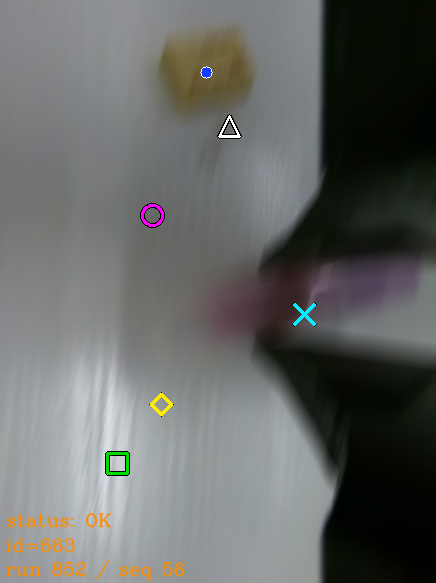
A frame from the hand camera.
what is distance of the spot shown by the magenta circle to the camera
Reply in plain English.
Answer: The z-distance from the camera to the spot shown by the magenta circle is 0.139 meters.
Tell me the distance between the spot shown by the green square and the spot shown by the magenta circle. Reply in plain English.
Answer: The 3D distance between the spot shown by the green square and the spot shown by the magenta circle comes to 0.090 meters.
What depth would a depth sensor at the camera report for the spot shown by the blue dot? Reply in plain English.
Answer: Looking through the camera, the spot shown by the blue dot is about 0.139 meters away.
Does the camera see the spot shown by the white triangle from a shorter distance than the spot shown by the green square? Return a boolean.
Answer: false
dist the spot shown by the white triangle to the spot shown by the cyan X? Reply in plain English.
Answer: A string stretched from the spot shown by the white triangle to the spot shown by the cyan X would measure 0.085 meters.
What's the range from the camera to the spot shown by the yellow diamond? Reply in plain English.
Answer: In camera coordinates, the spot shown by the yellow diamond has a depth of 0.135 meters.
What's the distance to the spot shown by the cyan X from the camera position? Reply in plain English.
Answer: The spot shown by the cyan X appears at a camera distance of 0.151 meters.
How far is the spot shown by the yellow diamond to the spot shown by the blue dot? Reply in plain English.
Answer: Between the spot shown by the yellow diamond and the spot shown by the blue dot, the distance is 0.126 meters.
